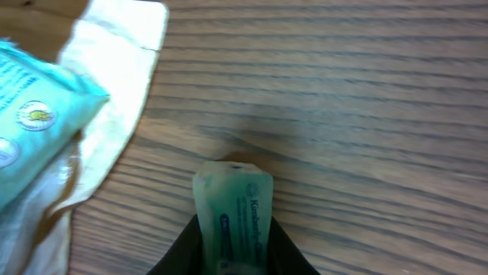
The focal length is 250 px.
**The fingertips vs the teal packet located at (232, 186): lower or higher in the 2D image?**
lower

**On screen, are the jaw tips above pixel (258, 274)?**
yes

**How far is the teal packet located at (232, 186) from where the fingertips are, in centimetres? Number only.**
2.9

